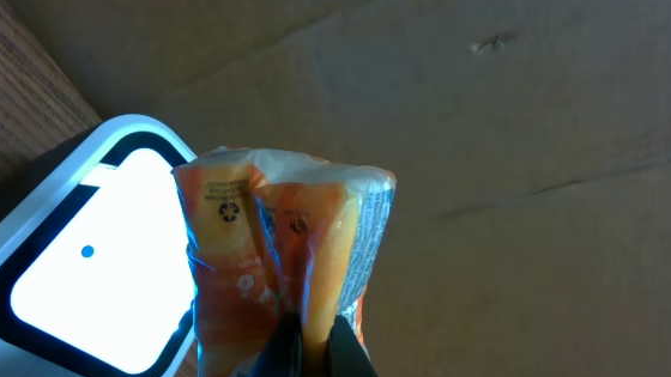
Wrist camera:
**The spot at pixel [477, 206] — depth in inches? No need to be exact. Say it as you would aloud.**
Ten inches

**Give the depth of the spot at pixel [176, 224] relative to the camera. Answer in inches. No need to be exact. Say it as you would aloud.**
Six inches

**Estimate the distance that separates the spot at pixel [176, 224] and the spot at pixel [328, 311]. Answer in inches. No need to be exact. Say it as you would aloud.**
Four inches

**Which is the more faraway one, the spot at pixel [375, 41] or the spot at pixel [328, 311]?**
The spot at pixel [375, 41]

